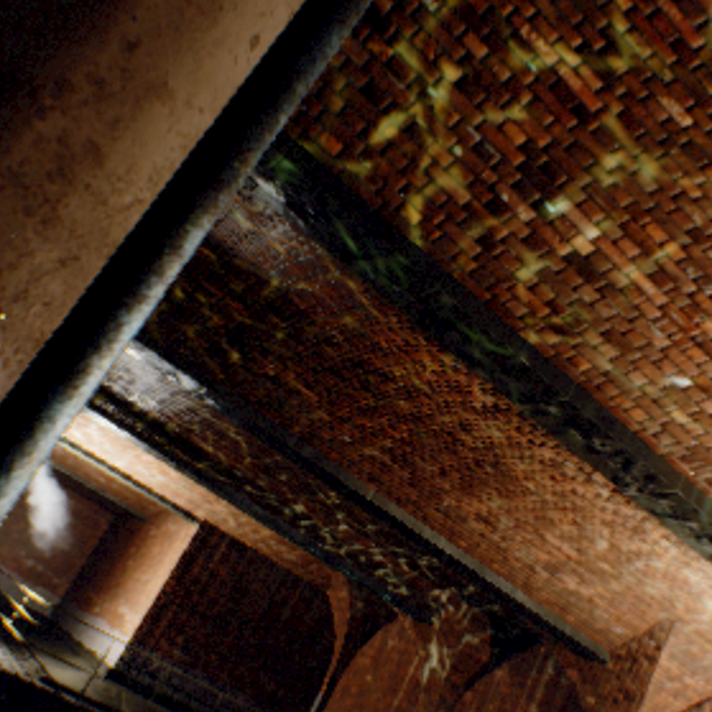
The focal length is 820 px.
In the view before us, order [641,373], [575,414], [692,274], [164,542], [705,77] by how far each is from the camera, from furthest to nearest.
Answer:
[164,542] → [575,414] → [641,373] → [692,274] → [705,77]

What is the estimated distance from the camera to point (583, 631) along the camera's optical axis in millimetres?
11483

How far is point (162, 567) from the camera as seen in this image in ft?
64.4

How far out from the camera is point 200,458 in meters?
14.2

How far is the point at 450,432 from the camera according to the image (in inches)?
334

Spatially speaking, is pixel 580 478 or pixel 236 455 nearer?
pixel 580 478

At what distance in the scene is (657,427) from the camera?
18.7ft

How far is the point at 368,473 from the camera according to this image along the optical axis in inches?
398

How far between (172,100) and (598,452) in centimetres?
506

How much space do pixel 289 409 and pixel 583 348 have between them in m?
4.87

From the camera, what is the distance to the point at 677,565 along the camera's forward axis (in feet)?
27.2

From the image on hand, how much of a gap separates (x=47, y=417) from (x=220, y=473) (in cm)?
1344

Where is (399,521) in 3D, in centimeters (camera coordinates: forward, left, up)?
(1056, -60, -221)

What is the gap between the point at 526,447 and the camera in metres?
7.69

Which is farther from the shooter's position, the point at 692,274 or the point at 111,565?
the point at 111,565

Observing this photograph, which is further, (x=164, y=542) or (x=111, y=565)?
(x=111, y=565)

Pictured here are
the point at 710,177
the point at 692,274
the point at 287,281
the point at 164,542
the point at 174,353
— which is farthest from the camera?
the point at 164,542

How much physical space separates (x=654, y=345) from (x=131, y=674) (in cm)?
1627

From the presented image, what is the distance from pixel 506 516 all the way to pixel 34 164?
8866 mm

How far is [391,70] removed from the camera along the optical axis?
4.35m

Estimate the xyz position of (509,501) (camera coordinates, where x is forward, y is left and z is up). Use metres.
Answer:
(9.31, -1.81, -1.72)

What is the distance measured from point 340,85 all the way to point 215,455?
1012 cm

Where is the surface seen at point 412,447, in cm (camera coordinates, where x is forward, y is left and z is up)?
(924, -67, -108)
